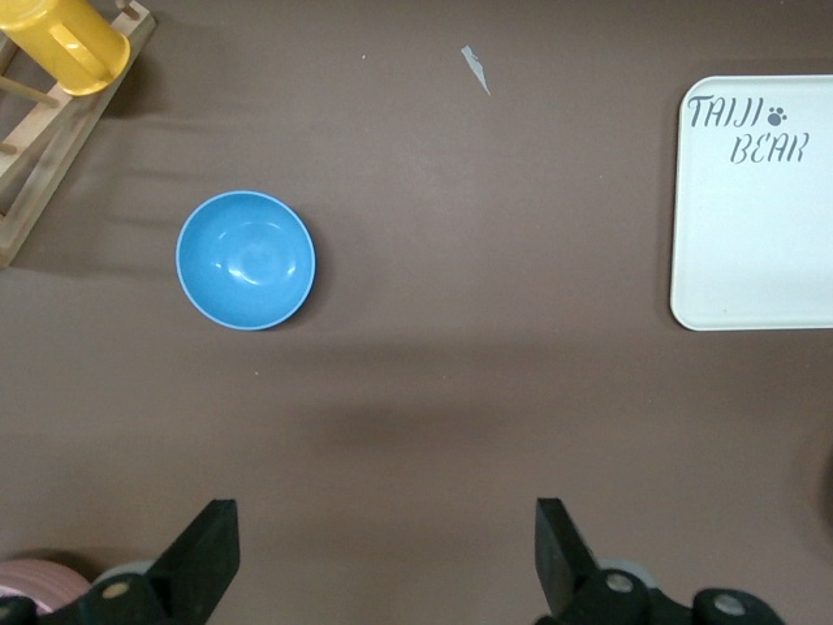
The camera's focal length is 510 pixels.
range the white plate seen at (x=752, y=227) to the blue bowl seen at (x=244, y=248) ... 54 centimeters
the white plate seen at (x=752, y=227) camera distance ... 54 centimeters
